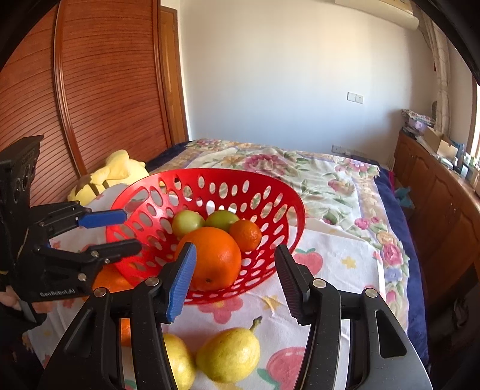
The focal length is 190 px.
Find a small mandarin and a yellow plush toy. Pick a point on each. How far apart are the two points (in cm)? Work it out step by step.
Small mandarin: pixel (246, 235), depth ≈ 23.6 cm
Yellow plush toy: pixel (110, 174), depth ≈ 62.3 cm
Gap in the image plane ≈ 54.1 cm
Depth gap = 62.3 - 23.6 = 38.7 cm
Distance = sqrt(gap in the image plane^2 + depth gap^2) = sqrt(54.1^2 + 38.7^2) = 66.5 cm
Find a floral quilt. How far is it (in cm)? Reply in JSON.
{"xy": [300, 171], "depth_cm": 102.3}
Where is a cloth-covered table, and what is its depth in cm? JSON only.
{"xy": [339, 261], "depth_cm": 24.7}
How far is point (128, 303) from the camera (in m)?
0.062
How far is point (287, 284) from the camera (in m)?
0.087
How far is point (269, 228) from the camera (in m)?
0.252
